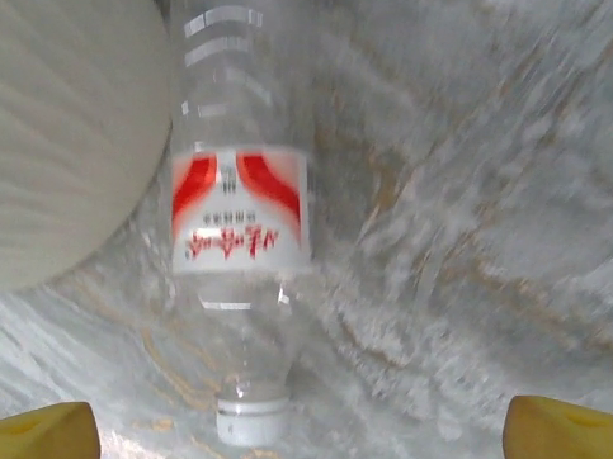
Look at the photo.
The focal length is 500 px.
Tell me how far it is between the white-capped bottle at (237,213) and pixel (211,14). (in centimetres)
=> 8.9 centimetres
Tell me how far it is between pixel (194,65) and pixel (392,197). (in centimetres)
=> 11.2 centimetres
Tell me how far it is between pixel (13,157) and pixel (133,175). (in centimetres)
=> 8.0 centimetres
